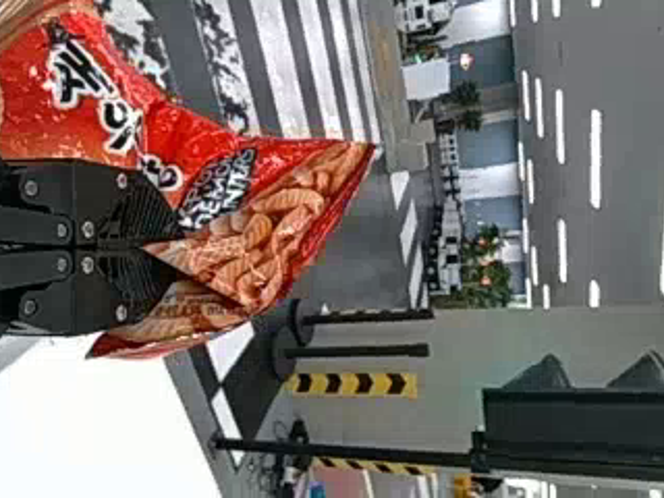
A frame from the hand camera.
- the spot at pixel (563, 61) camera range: 715 centimeters.
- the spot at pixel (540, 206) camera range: 1074 centimeters.
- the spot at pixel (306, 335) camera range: 307 centimeters.
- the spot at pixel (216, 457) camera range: 209 centimeters.
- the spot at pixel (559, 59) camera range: 735 centimeters.
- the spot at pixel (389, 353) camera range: 249 centimeters.
